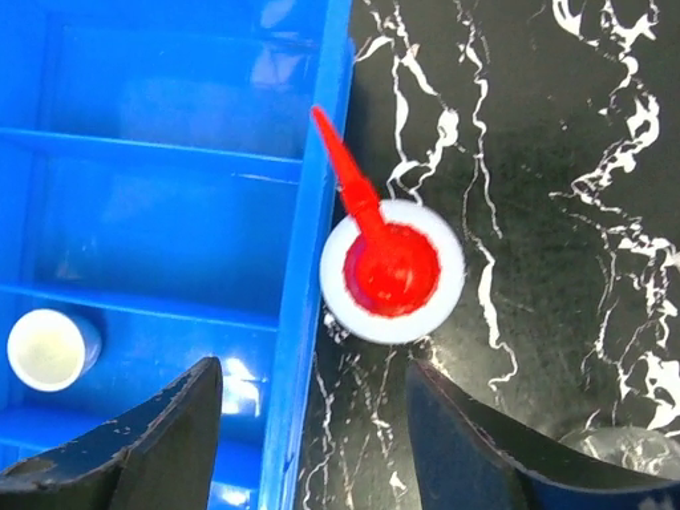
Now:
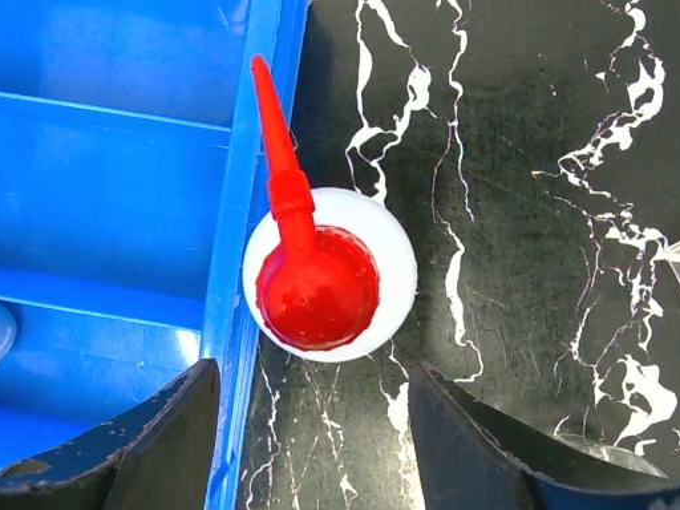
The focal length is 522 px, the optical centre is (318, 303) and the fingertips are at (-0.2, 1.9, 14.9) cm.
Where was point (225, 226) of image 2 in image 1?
[298, 237]
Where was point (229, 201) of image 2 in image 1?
[301, 215]
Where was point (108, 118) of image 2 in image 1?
[188, 157]
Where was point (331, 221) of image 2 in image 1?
[397, 219]
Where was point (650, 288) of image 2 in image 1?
[663, 291]
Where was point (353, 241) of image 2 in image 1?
[418, 232]
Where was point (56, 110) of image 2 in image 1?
[143, 151]
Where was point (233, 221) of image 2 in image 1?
[304, 232]
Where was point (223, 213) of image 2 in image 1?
[297, 225]
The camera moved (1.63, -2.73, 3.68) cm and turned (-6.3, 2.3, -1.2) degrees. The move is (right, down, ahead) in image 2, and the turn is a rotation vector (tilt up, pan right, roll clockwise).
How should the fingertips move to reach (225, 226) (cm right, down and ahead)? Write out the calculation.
Match in image 1: (298, 237)
Lens distortion: small
Corrected for the turn = (298, 237) rotated by (6.3, -2.3, 1.2) degrees = (278, 177)
Shift in x = 278 - 225 = 53 px
Pixels from centre = 278 - 318 = -40 px
Depth = (focal length * move right - pixels from centre * move ahead) / shift = (522 * 1.63 - (-40) * 3.68) / 53 = (850.86 - (-147.2)) / 53 = 998.06 / 53 = 18.8 cm
Right of the camera = (x - centre x) * depth / focal length = (225 - 318) * 18.8 / 522 = -3.3 cm
Down from the camera = (y - centre y) * depth / focal length = (226 - 303) * 18.8 / 522 = -2.8 cm
Offset = (right, down, depth) - fingertips = (-3.3, -2.8, 18.8) - (-0.2, 1.9, 14.9) = (-3.1, -4.7, 3.9) cm
Between the fingers? no
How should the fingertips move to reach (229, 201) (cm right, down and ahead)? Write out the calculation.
Match in image 1: (301, 215)
Lens distortion: small
Corrected for the turn = (301, 215) rotated by (6.3, -2.3, 1.2) degrees = (282, 154)
Shift in x = 282 - 229 = 53 px
Pixels from centre = 282 - 318 = -36 px
Depth = (focal length * move right - pixels from centre * move ahead) / shift = (522 * 1.63 - (-36) * 3.68) / 53 = (850.86 - (-132.48)) / 53 = 983.34 / 53 = 18.6 cm
Right of the camera = (x - centre x) * depth / focal length = (229 - 318) * 18.6 / 522 = -3.2 cm
Down from the camera = (y - centre y) * depth / focal length = (201 - 303) * 18.6 / 522 = -3.6 cm
Offset = (right, down, depth) - fingertips = (-3.2, -3.6, 18.6) - (-0.2, 1.9, 14.9) = (-3.0, -5.5, 3.7) cm
Between the fingers? no
